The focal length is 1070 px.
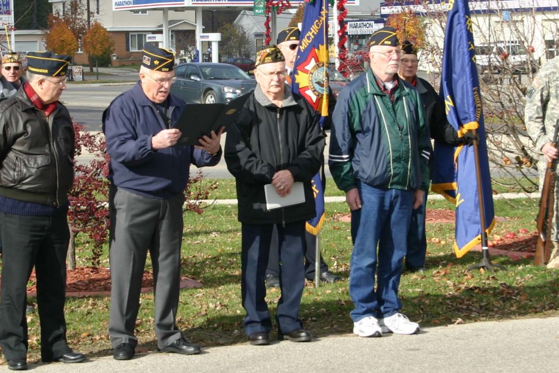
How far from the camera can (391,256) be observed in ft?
24.4

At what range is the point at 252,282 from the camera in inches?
281

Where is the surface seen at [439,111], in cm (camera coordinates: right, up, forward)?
(142, 67, 953)

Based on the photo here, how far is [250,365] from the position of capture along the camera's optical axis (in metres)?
6.63

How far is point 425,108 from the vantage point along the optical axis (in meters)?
9.00

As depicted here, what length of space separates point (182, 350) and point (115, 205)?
103 centimetres

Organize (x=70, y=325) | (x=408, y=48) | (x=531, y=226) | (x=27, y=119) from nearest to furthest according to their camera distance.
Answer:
(x=27, y=119) < (x=70, y=325) < (x=408, y=48) < (x=531, y=226)

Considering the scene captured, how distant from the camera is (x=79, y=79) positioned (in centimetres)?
6295

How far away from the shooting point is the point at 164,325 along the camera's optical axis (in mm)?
6952

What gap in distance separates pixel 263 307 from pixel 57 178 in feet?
5.45

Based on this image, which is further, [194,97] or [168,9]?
[168,9]

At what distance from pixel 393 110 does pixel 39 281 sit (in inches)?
104

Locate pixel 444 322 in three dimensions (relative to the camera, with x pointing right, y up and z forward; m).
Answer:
(1.20, -0.99, 7.85)

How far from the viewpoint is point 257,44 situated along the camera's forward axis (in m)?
67.2

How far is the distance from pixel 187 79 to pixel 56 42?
99.1ft

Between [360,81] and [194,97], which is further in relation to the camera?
[194,97]

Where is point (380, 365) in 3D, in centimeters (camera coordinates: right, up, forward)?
(62, -110, 662)

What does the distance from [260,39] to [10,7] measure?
1818 inches

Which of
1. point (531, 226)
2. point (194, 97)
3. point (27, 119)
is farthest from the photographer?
point (194, 97)

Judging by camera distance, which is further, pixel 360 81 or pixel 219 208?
pixel 219 208

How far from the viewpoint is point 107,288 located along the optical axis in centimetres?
889

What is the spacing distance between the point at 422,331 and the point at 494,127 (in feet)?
15.6

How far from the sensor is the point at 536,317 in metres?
7.98
